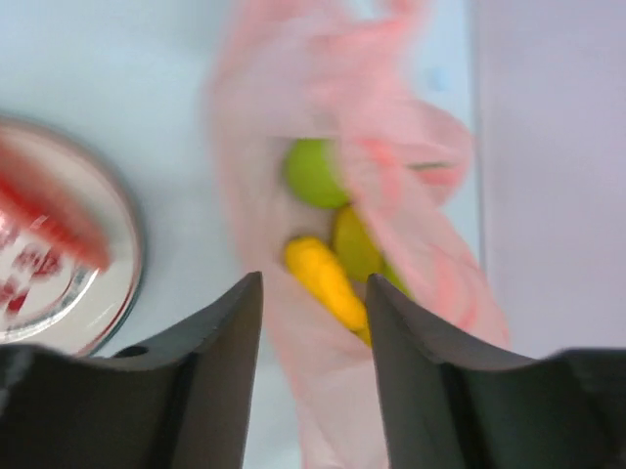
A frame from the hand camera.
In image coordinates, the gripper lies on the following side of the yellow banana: left.
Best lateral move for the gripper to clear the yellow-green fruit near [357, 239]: left.
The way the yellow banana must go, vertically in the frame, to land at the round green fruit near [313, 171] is up.
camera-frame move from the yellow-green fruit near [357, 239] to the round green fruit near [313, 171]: 5 cm to the left, 7 cm up and 3 cm back
